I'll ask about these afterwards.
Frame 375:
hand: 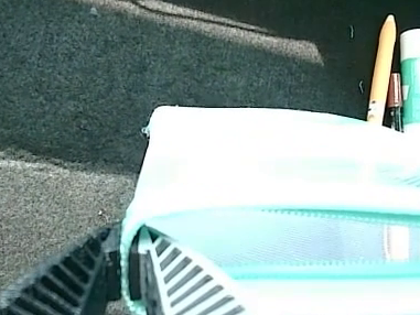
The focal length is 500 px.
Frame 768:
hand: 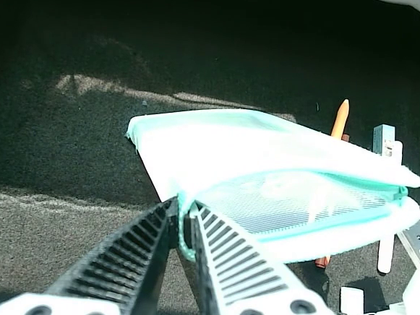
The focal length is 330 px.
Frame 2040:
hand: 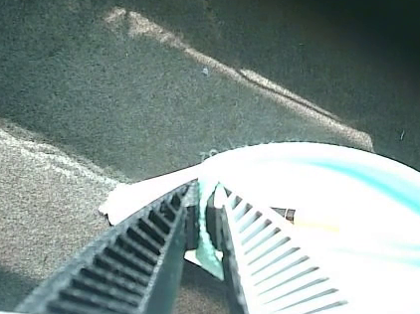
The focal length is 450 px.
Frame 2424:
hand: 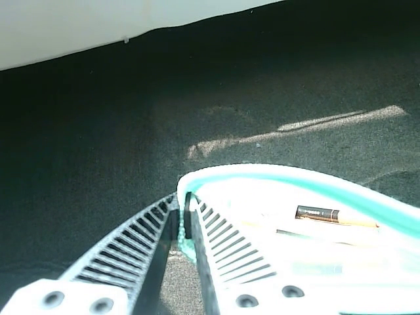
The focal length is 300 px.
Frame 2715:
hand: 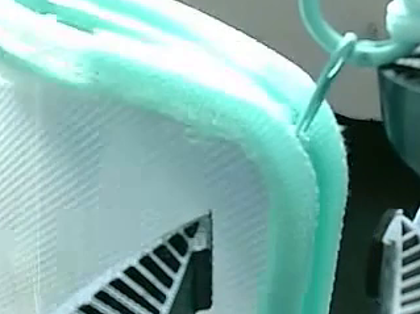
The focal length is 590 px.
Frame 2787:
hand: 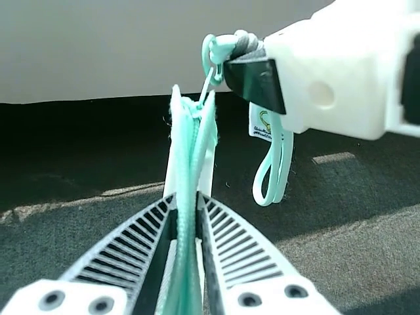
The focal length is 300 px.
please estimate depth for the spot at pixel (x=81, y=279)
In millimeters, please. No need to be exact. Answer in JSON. {"result_mm": 80}
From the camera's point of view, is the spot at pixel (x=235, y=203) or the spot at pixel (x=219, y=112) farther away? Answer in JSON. {"result": "spot at pixel (x=219, y=112)"}
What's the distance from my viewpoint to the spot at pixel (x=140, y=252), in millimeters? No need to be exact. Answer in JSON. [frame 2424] {"result_mm": 102}
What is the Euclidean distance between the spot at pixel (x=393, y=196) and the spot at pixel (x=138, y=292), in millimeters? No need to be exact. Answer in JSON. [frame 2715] {"result_mm": 402}
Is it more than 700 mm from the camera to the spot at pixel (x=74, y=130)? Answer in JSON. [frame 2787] {"result": false}
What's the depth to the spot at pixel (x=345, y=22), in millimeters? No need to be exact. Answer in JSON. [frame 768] {"result_mm": 306}
